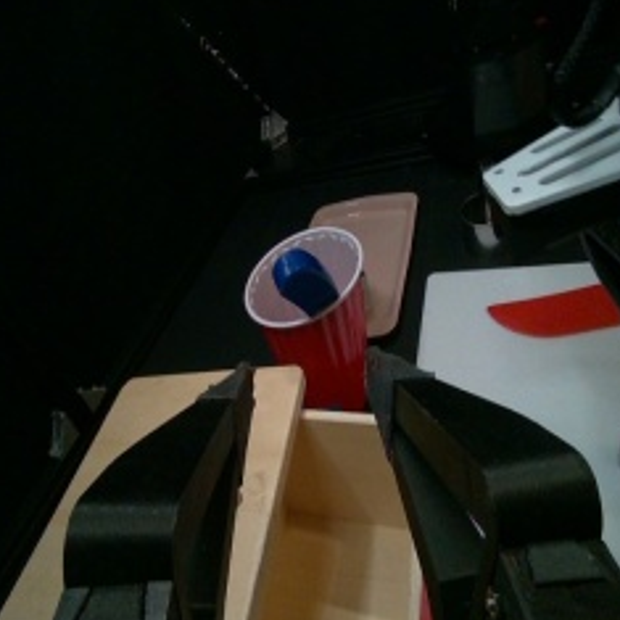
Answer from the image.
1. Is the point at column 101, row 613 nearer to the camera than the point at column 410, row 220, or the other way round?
The point at column 101, row 613 sits closer.
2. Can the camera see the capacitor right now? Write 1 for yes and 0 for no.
0
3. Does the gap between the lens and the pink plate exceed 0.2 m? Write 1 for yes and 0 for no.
1
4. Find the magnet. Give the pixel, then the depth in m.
I don't see any magnet in this image.
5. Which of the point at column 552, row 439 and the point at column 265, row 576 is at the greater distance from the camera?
The point at column 265, row 576 lies farther out.
